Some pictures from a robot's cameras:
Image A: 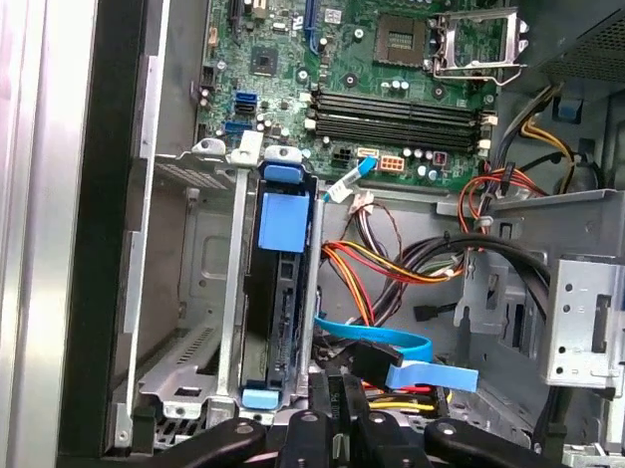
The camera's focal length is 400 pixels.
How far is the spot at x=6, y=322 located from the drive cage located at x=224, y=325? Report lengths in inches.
10.4

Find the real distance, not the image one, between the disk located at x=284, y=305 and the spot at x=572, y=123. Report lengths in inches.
12.5

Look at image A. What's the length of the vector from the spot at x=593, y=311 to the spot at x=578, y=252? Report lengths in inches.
1.8

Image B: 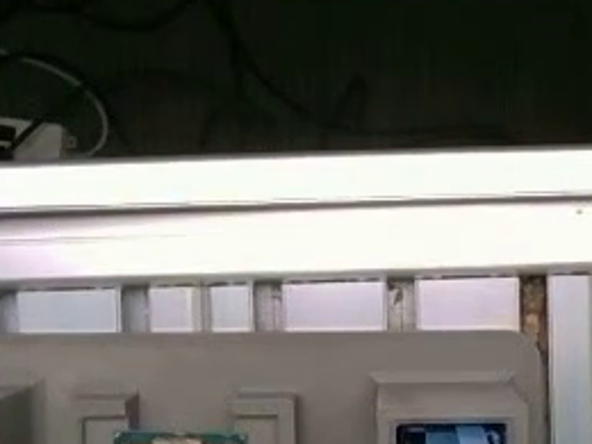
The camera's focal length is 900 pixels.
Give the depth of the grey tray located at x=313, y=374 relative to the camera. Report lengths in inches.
10.3

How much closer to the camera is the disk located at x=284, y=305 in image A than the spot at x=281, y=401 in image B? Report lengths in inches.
2.6

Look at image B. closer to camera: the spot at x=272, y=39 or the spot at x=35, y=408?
spot at x=35, y=408

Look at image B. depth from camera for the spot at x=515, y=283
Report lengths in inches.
10.4

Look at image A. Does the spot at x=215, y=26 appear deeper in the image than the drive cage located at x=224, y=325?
Yes.

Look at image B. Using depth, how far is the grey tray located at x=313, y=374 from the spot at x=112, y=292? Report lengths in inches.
2.6

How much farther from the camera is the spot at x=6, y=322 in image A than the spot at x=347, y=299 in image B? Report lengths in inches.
2.4

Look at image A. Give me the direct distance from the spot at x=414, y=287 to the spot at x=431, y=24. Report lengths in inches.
8.8

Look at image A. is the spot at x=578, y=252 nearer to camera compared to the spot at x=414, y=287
Yes.

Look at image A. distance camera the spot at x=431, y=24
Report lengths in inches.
12.9

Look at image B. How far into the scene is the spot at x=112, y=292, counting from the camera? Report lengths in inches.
11.0

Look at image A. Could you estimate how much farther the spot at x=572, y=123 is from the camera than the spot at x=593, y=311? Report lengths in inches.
6.3

